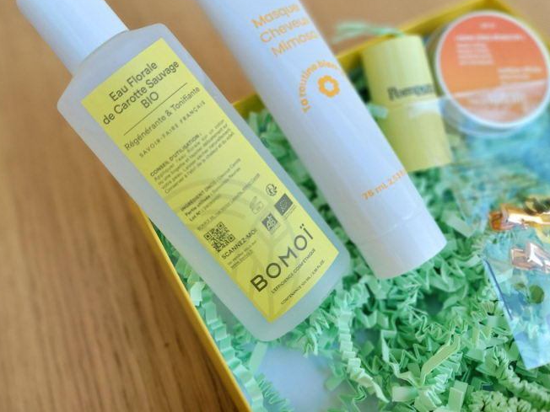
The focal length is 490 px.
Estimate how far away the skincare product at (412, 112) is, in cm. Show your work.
Edge pixels: (389, 39), (421, 169)
Actual span ≈ 6.2 cm
Apparent span = √((421 − 389)² + (169 − 39)²) = 134 px
Distance from the camera = focal length × actual span ÷ apparent span = 490 × 6.2 ÷ 134 = 22.7 cm
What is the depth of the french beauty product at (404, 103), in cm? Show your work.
Edge pixels: (389, 39), (422, 170)
Actual span ≈ 6.2 cm
Apparent span = √((422 − 389)² + (170 − 39)²) = 135 px
Distance from the camera = focal length × actual span ÷ apparent span = 490 × 6.2 ÷ 135 = 22.5 cm
